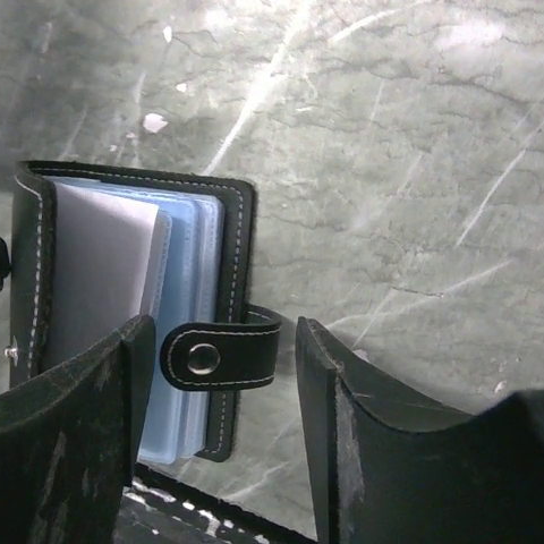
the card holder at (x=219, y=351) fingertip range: 0.3 in
